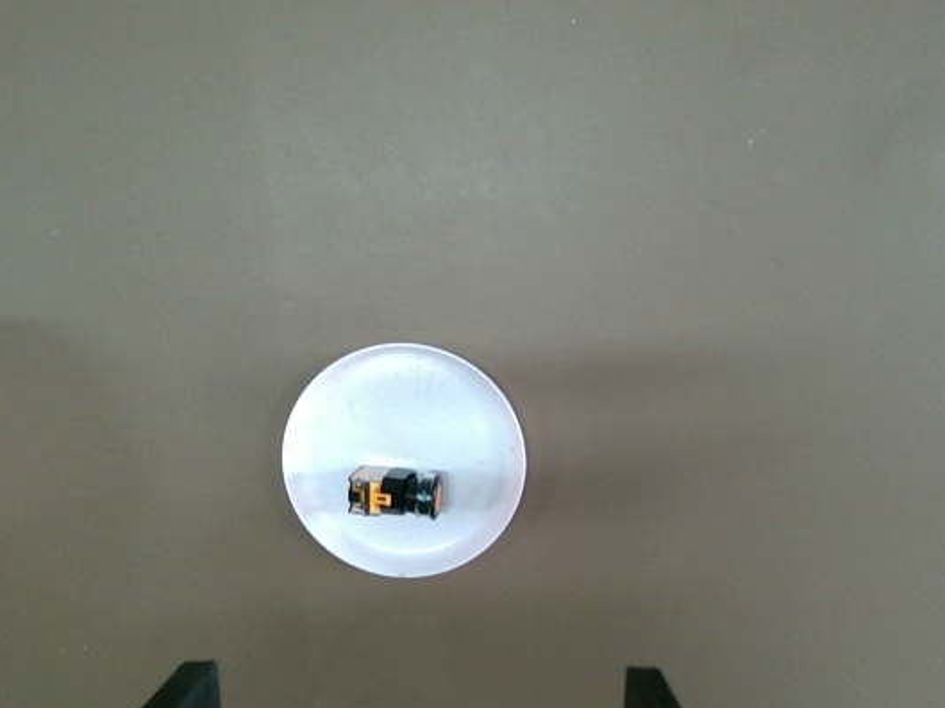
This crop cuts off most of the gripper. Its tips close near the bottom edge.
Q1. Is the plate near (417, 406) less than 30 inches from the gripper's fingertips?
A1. Yes

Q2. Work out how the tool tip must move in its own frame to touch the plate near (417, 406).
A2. Left: 1.2 inches, up: 1.4 inches, forward: 14.8 inches

